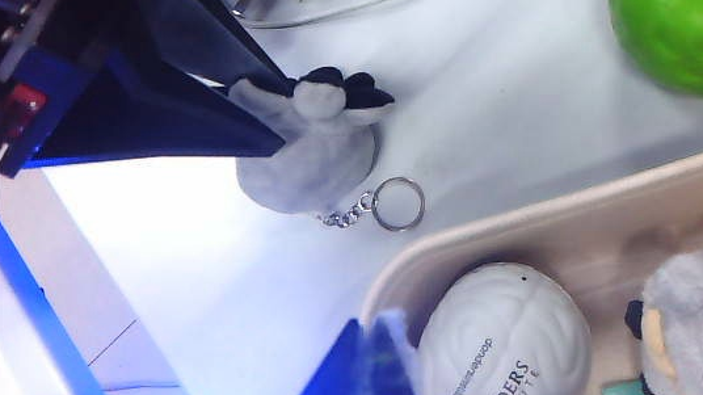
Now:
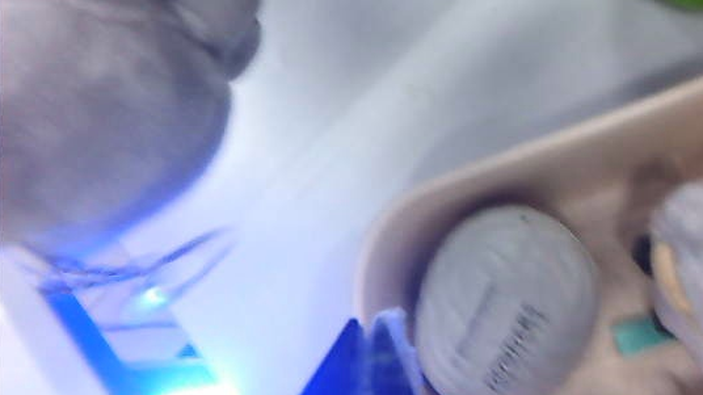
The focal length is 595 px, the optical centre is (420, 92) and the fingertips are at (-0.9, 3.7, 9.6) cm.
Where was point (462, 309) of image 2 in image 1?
[458, 362]
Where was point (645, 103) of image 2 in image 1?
[642, 175]
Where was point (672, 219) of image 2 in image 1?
[663, 287]
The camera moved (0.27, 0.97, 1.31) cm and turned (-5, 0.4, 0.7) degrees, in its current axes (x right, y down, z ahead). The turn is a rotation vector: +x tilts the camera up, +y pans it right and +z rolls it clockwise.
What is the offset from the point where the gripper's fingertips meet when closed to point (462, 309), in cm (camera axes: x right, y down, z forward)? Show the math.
In image 1: (458, 362)
Lens distortion: small
Corrected for the turn = (458, 362) rotated by (5, -0.4, -0.7) degrees = (455, 301)
Disparity in y = 301 - 309 = -8 px, too small to triangulate
Depth by eye ≈ 19.3 cm
Right of the camera = (x - centre x) · depth / focal length = (462 - 420) · 19.3 / 595 = 1.4 cm
Down from the camera = (y - centre y) · depth / focal length = (309 - 92) · 19.3 / 595 = 7.0 cm
Offset = (right, down, depth) - fingertips = (1.4, 7.0, 19.3) - (-0.9, 3.7, 9.6) = (2.3, 3.3, 9.7) cm
Would closing now pinch that exact spot? no
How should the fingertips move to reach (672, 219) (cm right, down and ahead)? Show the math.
In image 1: (663, 287)
Lens distortion: too large to triangulate
Depth by eye ≈ 18.5 cm
Right of the camera = (x - centre x) · depth / focal length = (672 - 420) · 18.5 / 595 = 7.8 cm
Down from the camera = (y - centre y) · depth / focal length = (219 - 92) · 18.5 / 595 = 3.9 cm
Offset = (right, down, depth) - fingertips = (7.8, 3.9, 18.5) - (-0.9, 3.7, 9.6) = (8.7, 0.2, 8.9) cm
Would closing now pinch that exact spot? no
